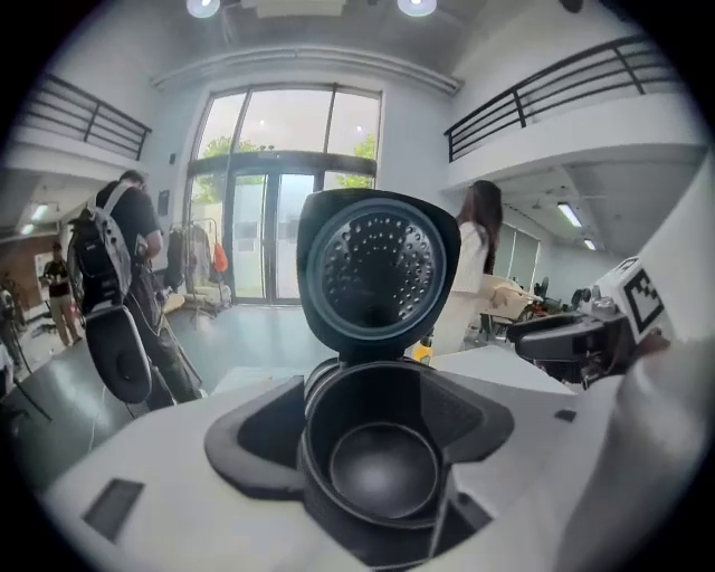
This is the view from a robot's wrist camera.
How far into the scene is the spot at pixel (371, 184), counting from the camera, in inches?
107.2 inches
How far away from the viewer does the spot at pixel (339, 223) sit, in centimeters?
21.6 centimeters
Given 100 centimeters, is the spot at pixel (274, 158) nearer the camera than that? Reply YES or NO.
NO
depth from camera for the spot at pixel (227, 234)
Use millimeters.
2369 millimeters
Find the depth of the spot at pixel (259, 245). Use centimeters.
256.0 centimeters
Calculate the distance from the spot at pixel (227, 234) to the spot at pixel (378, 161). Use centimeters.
286.4 centimeters
